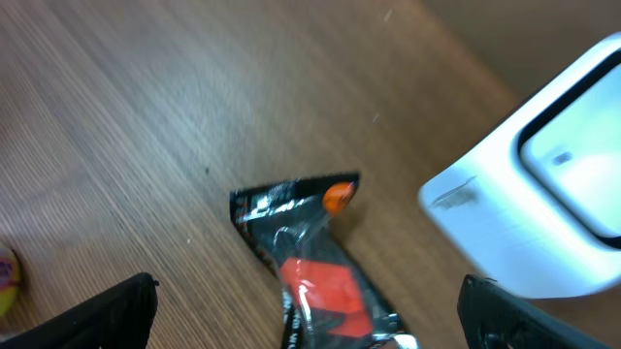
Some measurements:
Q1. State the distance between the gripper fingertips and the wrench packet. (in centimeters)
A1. 8.9 cm in a straight line.

